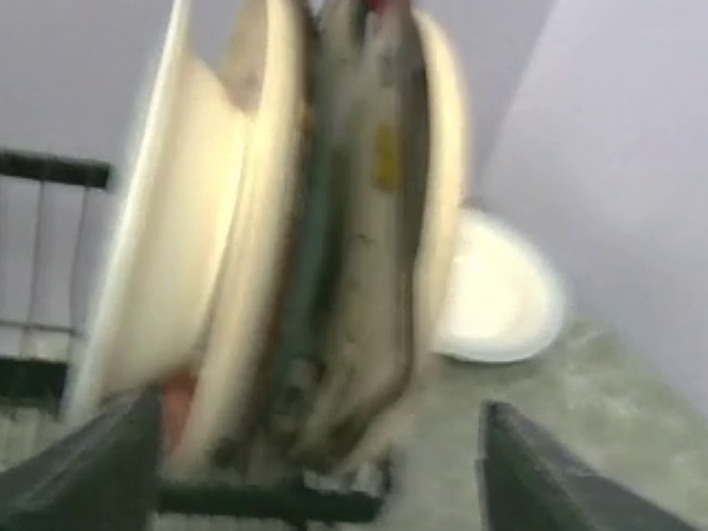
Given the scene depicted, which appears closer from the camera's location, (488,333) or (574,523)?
(574,523)

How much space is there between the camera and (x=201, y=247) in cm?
29.1

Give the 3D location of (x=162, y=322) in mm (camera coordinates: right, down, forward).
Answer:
(-64, 19, 288)

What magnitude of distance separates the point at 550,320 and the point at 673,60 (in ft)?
0.828

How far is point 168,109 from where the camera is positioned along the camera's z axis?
278mm

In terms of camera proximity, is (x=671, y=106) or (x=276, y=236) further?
(x=671, y=106)

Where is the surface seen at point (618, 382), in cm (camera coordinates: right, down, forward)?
(25.1, 11.1, 81.4)

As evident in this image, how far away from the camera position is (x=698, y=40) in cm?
74.1

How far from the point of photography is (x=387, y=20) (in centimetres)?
32.8

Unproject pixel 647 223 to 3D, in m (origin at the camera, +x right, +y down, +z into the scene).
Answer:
(0.280, -0.039, 0.826)

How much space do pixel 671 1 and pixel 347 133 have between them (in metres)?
0.512

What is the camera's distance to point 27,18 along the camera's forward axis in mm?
513

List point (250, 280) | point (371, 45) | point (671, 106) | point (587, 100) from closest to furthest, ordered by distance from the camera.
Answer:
point (250, 280)
point (371, 45)
point (671, 106)
point (587, 100)

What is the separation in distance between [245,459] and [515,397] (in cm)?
46.4

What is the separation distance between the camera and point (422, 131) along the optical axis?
0.301 metres

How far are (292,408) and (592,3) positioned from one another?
2.025 ft

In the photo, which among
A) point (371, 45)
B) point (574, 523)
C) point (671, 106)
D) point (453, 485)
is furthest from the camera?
point (671, 106)

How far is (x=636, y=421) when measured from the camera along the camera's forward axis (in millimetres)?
779

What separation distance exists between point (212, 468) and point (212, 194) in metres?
0.116

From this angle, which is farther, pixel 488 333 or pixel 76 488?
pixel 488 333

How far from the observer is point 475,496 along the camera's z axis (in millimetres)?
674

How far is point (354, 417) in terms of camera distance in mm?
315
